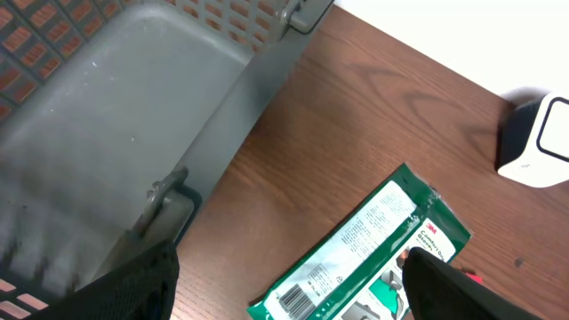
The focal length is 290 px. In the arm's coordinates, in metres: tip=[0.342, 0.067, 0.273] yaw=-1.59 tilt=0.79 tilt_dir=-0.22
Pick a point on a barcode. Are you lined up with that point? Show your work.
Barcode: pixel (295, 301)
Spot straight below the gripper: (240, 255)
Error right in the image ≈ 0.067 m
Error up in the image ≈ -0.053 m
Image right, in the arm's axes = (cos(yaw), sin(yaw)) = (cos(-1.59), sin(-1.59)) = (-0.019, -1.000)
Image up, in the arm's axes = (-sin(yaw), cos(yaw)) = (1.000, -0.019)
Move = error right × image right + error up × image up = 0.067 × (-0.019, -1.000) + (-0.053) × (1.000, -0.019) = (-0.054, -0.066) m
Goal = tip + move = (0.342, 0.067) + (-0.054, -0.066) = (0.288, 0.001) m
Length of the move = √((-0.054)² + (-0.066)²) = 0.085 m
Lined up (within 0.02 m)? 0.085 ≥ 0.02, so no
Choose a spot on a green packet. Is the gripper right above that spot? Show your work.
Green packet: pixel (342, 284)
Spot straight below the gripper: (240, 255)
Error right in the image ≈ 0.126 m
Error up in the image ≈ -0.033 m
Image right, in the arm's axes = (cos(yaw), sin(yaw)) = (cos(-1.59), sin(-1.59)) = (-0.019, -1.000)
Image up, in the arm's axes = (-sin(yaw), cos(yaw)) = (1.000, -0.019)
Move = error right × image right + error up × image up = 0.126 × (-0.019, -1.000) + (-0.033) × (1.000, -0.019) = (-0.035, -0.125) m
Goal = tip + move = (0.342, 0.067) + (-0.035, -0.125) = (0.307, -0.058) m
Length of the move = √((-0.035)² + (-0.125)²) = 0.130 m
Lined up (within 0.02 m)? 0.130 ≥ 0.02, so no
